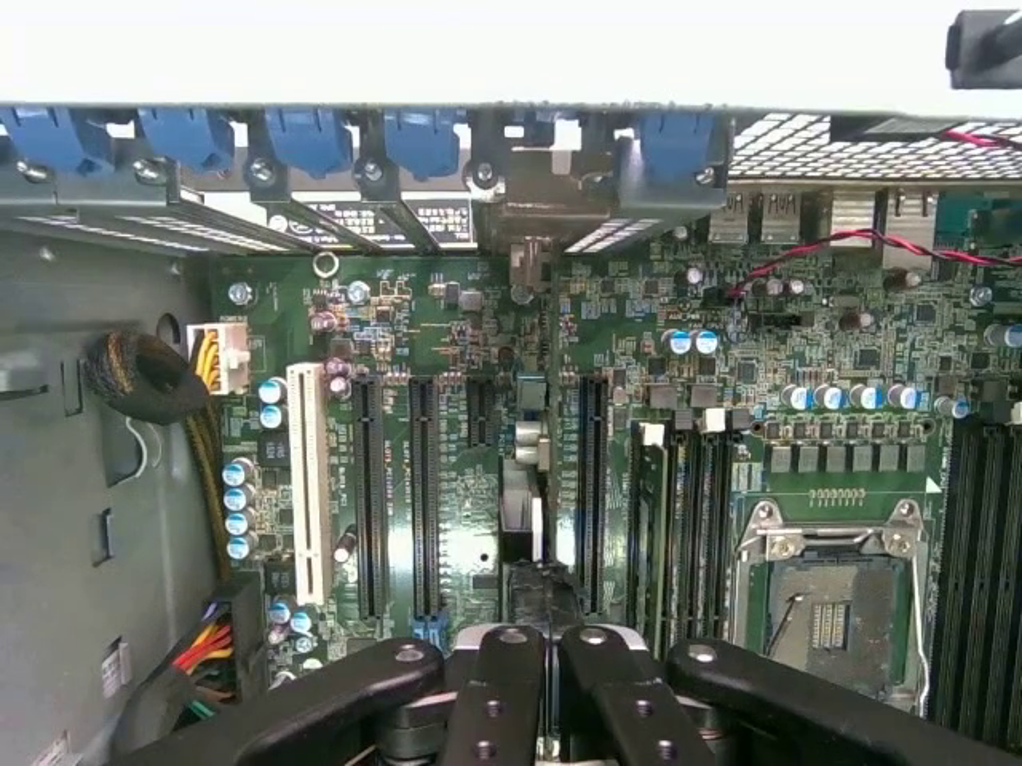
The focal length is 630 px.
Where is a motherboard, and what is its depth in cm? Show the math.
Location: (722, 442)
Edges: (223, 421), (952, 454)
Span in the image = sqrt((952 - 223)^2 + (454 - 421)^2) = 730 px
True span: about 27.4 cm
Depth = focal length * true span / span in the image = 630 * 27.4 / 730 = 23.6 cm
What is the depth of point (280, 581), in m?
0.232
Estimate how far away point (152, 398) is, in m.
0.168
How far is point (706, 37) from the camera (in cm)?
7.4
